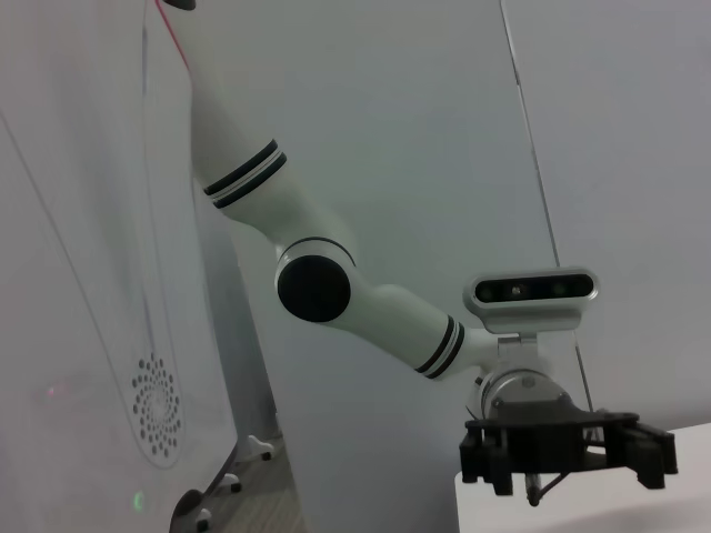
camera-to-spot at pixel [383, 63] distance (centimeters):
82.3
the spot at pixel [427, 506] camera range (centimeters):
86.7
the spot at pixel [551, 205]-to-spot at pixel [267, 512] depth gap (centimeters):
216.5
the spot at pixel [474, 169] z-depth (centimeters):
82.3
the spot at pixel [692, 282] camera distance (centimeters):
80.7
